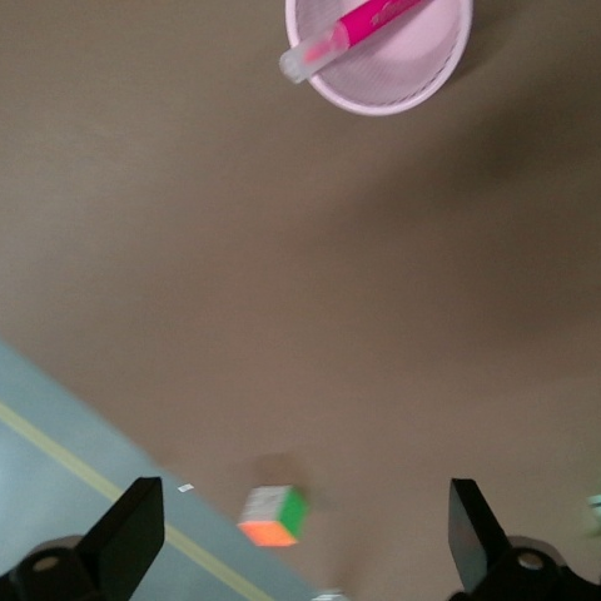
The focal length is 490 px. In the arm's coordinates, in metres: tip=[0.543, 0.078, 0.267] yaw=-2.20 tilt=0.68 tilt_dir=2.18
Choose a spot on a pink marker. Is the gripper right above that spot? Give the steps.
Pink marker: at (348, 30)
Where the gripper would land: (415, 155)
Error right in the image ≈ -0.032 m
Error up in the image ≈ 0.099 m
Image right, in the arm's axes = (cos(yaw), sin(yaw)) = (cos(-2.20), sin(-2.20)) = (-0.589, -0.808)
Image up, in the arm's axes = (-sin(yaw), cos(yaw)) = (0.808, -0.589)
Move = error right · image right + error up · image up = -0.032 · (-0.589, -0.808) + 0.099 · (0.808, -0.589) = (0.099, -0.032) m
Target = tip + move = (0.543, 0.078) + (0.099, -0.032) = (0.642, 0.046) m
Distance to move = √(0.099² + (-0.032)²) = 0.104 m
Lined up (within 0.02 m)? 0.104 ≥ 0.02, so no
